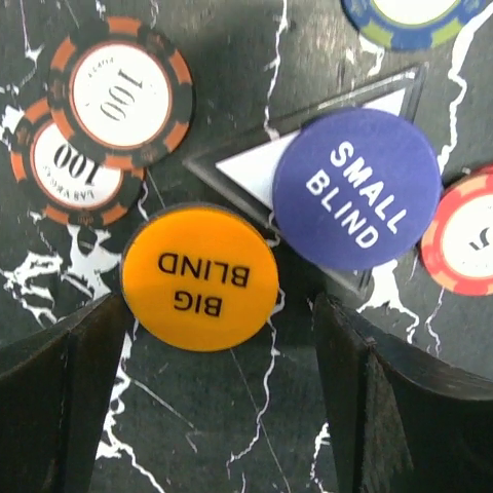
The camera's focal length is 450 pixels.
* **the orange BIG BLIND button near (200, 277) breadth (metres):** 0.05
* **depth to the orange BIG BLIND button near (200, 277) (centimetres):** 14
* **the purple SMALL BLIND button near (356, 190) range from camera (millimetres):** 125
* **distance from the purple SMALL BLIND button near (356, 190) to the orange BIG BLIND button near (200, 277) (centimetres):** 5
